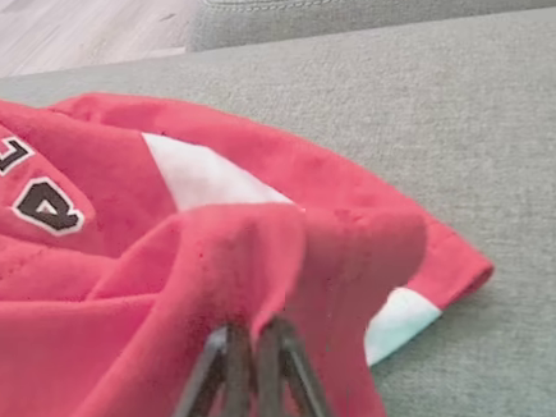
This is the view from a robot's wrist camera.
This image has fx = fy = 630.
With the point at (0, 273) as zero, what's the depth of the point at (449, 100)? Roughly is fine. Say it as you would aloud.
Ninety-seven millimetres
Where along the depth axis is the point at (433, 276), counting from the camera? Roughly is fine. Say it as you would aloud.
One hundred fifty-two millimetres
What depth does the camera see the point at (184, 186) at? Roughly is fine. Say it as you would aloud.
One hundred sixty-three millimetres
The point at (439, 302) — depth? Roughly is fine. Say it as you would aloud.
One hundred forty-nine millimetres
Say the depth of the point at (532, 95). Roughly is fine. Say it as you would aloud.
Two hundred twenty-two millimetres
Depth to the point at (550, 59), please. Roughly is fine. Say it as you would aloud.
Two hundred forty-two millimetres
